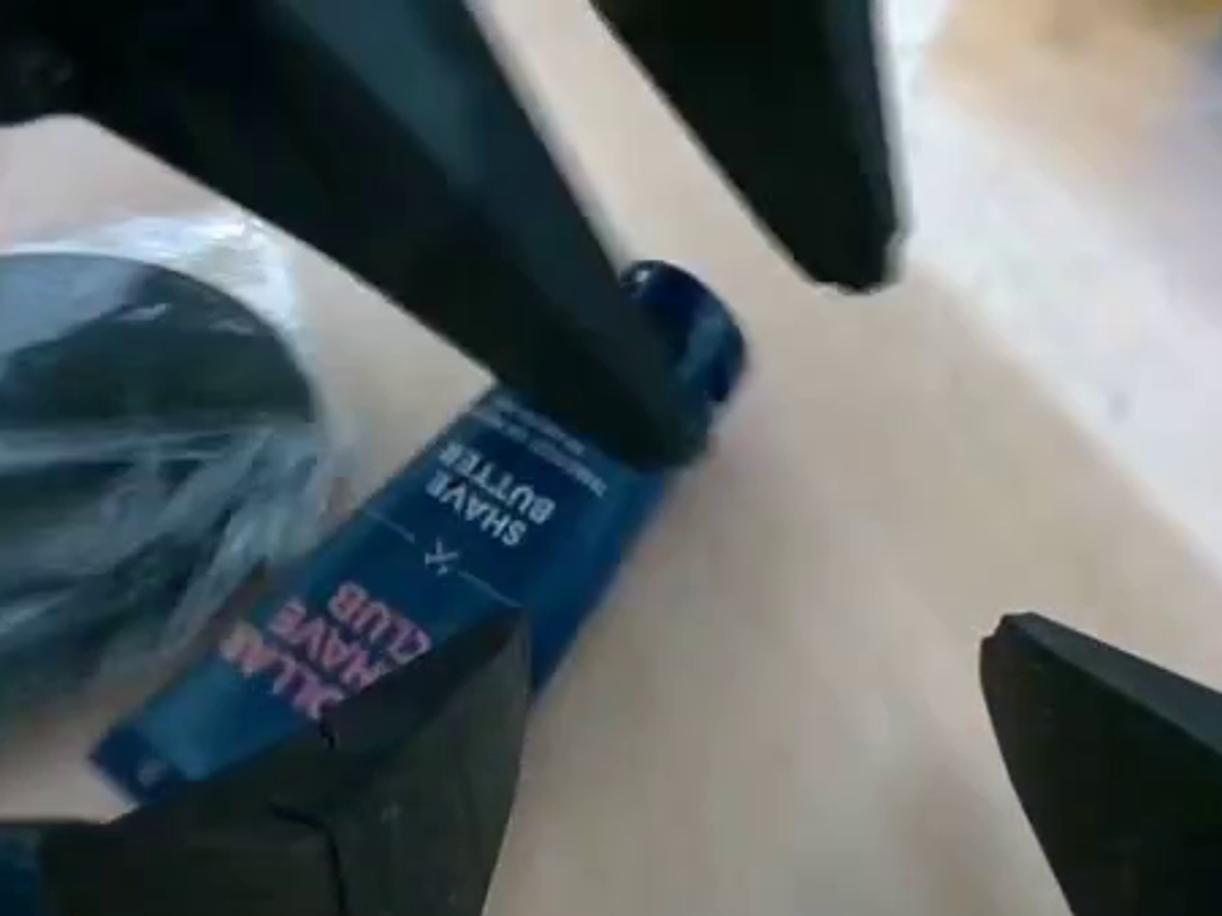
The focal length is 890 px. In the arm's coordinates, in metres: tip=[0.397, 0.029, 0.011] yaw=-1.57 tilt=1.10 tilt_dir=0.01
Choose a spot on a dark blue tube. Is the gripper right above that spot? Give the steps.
Dark blue tube: at (434, 586)
Spot straight below the gripper: (747, 704)
Error right in the image ≈ -0.041 m
Error up in the image ≈ 0.007 m
Image right, in the arm's axes = (cos(yaw), sin(yaw)) = (cos(-1.57), sin(-1.57)) = (0.001, -1.000)
Image up, in the arm's axes = (-sin(yaw), cos(yaw)) = (1.000, 0.001)
Move = error right × image right + error up × image up = -0.041 × (0.001, -1.000) + 0.007 × (1.000, 0.001) = (0.007, 0.041) m
Target = tip + move = (0.397, 0.029) + (0.007, 0.041) = (0.404, 0.070) m
Distance to move = √(0.007² + 0.041²) = 0.042 m
Lined up (within 0.02 m)? 0.042 ≥ 0.02, so no
